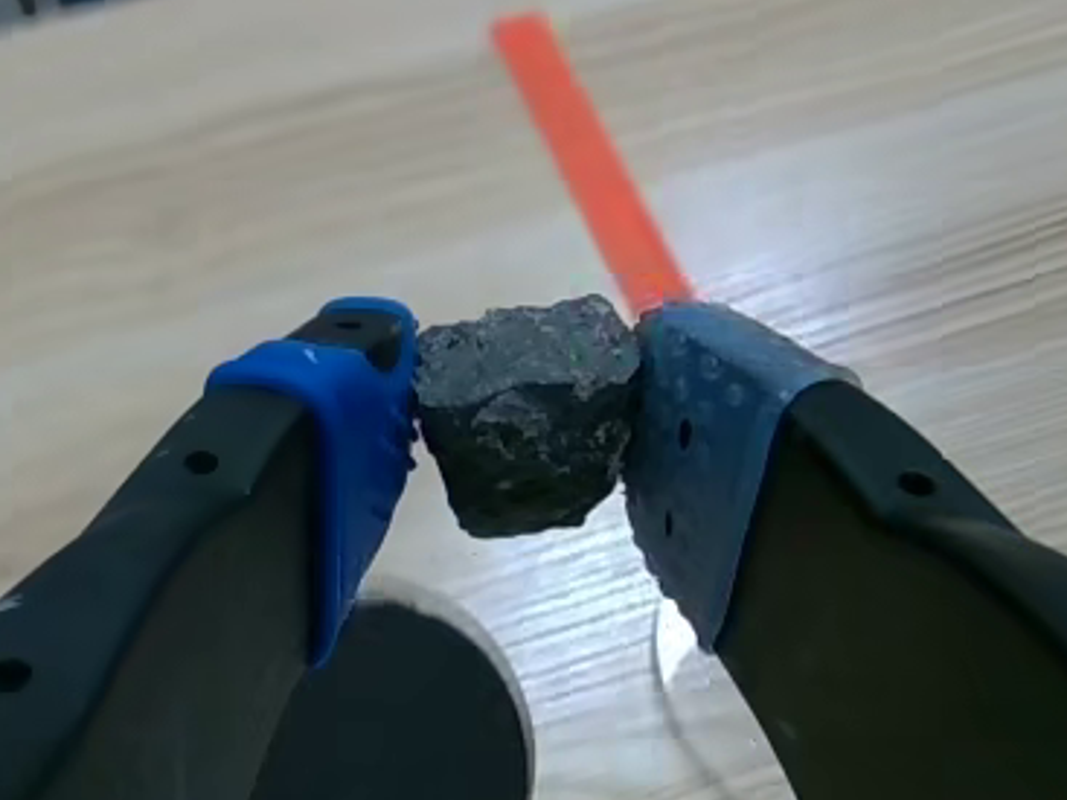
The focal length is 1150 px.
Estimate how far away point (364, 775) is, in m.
0.270
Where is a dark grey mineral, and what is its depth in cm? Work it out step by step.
Location: (530, 391)
Edges: (518, 309), (548, 529)
Size in the image = sqrt((548 - 518)**2 + (529 - 309)**2) = 222 px
Actual size ~ 2.7 cm
Distance from the camera = focal length * actual size / size in the image = 1150 * 2.7 / 222 = 14.0 cm
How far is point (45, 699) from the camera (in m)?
0.073
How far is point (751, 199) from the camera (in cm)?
36.1
